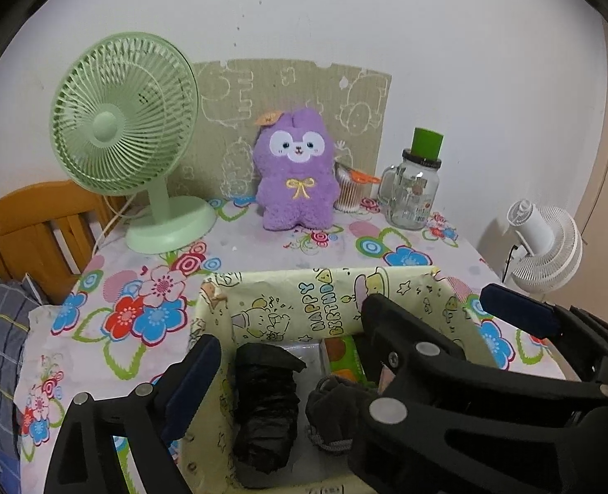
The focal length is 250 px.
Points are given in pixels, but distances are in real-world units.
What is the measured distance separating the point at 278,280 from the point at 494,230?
82.5 cm

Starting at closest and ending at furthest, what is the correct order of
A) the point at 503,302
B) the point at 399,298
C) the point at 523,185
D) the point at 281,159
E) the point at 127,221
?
the point at 503,302 → the point at 399,298 → the point at 281,159 → the point at 127,221 → the point at 523,185

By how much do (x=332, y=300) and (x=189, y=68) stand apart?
28.6cm

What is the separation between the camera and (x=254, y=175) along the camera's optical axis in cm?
49.7

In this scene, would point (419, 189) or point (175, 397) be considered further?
point (419, 189)

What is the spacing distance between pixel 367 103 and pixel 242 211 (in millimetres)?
324

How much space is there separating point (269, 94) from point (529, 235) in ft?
2.328

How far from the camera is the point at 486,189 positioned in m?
0.581

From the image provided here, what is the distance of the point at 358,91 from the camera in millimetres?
422

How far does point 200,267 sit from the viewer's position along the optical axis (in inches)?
12.95

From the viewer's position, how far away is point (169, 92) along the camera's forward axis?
0.211m

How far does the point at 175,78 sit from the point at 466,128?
59.9cm

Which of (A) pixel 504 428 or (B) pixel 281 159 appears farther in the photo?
(B) pixel 281 159

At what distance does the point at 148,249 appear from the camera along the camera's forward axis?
346 mm

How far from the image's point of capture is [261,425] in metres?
0.137

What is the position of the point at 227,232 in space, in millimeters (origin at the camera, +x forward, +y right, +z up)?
(405, -125, 25)

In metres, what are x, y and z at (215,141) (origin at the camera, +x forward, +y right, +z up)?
(0.444, -0.172, 0.208)

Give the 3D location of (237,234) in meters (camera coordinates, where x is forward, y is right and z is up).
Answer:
(0.402, -0.107, 0.021)

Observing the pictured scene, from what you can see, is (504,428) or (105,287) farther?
(105,287)

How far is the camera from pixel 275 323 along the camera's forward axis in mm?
203

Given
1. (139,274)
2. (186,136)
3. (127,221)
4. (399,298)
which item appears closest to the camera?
(399,298)

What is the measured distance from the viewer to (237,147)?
18.09 inches

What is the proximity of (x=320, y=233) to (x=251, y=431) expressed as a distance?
12.62 inches
